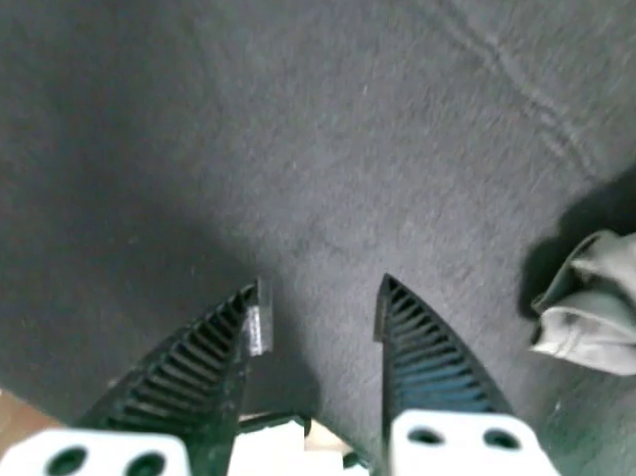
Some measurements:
Operator: please estimate depth for pixel x=233, y=133
Answer in centimeters.
Robot: The z-distance from the camera to pixel x=233, y=133 is 28.5 centimetres.
Operator: Find the distance between pixel x=455, y=422 and the camera. Answer in centimeters.
Robot: The distance between the lens and pixel x=455, y=422 is 8.0 centimetres.
Operator: What depth does the camera see pixel x=151, y=30 at? Answer in centimeters.
Robot: Pixel x=151, y=30 has a depth from the camera of 27.2 centimetres.
Operator: How far into the scene is the black cloth at x=331, y=125, counting from the camera? Answer in centimeters.
Robot: The range from the camera to the black cloth at x=331, y=125 is 28.0 centimetres.
Operator: What's the spatial distance between the black cloth at x=331, y=125 and pixel x=233, y=133? Answer in centimeters.
Robot: The real-world distance between the black cloth at x=331, y=125 and pixel x=233, y=133 is approximately 6.1 centimetres.
